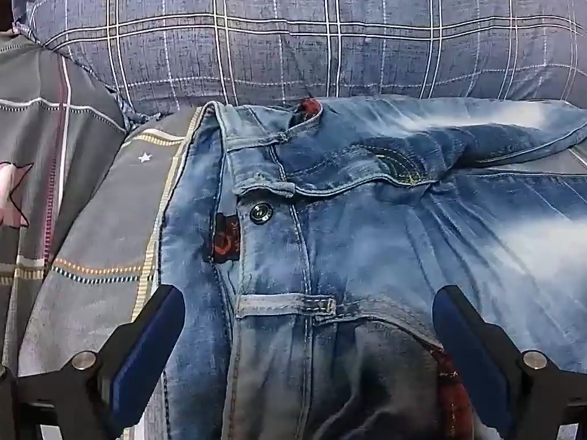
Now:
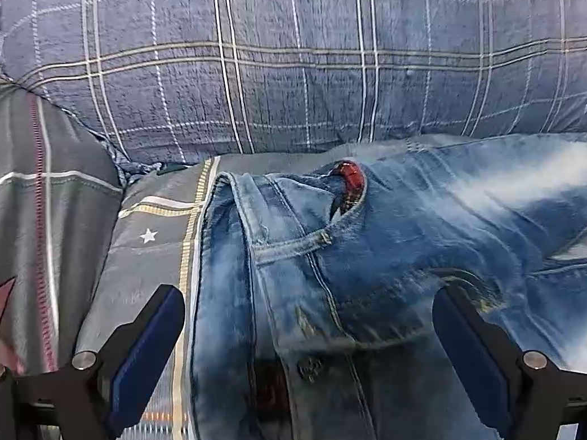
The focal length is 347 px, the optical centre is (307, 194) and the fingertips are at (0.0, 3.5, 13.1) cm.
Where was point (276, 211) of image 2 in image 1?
[247, 123]
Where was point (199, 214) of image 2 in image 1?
[187, 140]
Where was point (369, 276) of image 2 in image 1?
[314, 158]
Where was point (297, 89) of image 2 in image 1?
[274, 51]
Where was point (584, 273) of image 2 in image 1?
[519, 180]
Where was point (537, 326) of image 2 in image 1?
[469, 211]
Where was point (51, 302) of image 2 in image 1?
[58, 187]
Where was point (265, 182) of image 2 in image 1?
[242, 108]
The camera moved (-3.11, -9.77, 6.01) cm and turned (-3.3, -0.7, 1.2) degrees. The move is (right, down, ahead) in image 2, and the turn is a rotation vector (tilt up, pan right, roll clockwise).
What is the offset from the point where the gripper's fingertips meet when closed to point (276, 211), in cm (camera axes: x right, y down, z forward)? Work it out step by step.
In image 1: (247, 123)
Lens distortion: small
With the camera's turn undone = (247, 123) rotated by (3.3, 0.7, -1.2) degrees = (249, 103)
Disparity in y = 103 - 211 = -108 px
Pixels from centre = 103 - 194 = -91 px
Depth = (focal length × move down - pixels from centre × move ahead) / disparity = (347 × (-9.77) - (-91) × 6.01) / (-108) = (-3390.19 - (-546.91)) / (-108) = -2843.28 / (-108) = 26.3 cm
Right of the camera = (x - centre x) × depth / focal length = (276 - 307) × 26.3 / 347 = -2.3 cm
Down from the camera = (y - centre y) × depth / focal length = (211 - 194) × 26.3 / 347 = 1.3 cm
Offset = (right, down, depth) - fingertips = (-2.3, 1.3, 26.3) - (0.0, 3.5, 13.1) = (-2.3, -2.2, 13.2) cm
Between the fingers? no
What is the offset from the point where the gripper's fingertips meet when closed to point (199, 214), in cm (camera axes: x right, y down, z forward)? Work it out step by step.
In image 1: (187, 140)
Lens distortion: small
With the camera's turn undone = (187, 140) rotated by (3.3, 0.7, -1.2) degrees = (189, 122)
Disparity in y = 122 - 214 = -92 px
Pixels from centre = 122 - 194 = -72 px
Depth = (focal length × move down - pixels from centre × move ahead) / disparity = (347 × (-9.77) - (-72) × 6.01) / (-92) = (-3390.19 - (-432.72)) / (-92) = -2957.47 / (-92) = 32.1 cm
Right of the camera ≈ -10.4 cm
Down from the camera ≈ 2.0 cm
Offset = (right, down, depth) - fingertips = (-10.4, 2.0, 32.1) - (0.0, 3.5, 13.1) = (-10.4, -1.5, 19.0) cm
Between the fingers? no
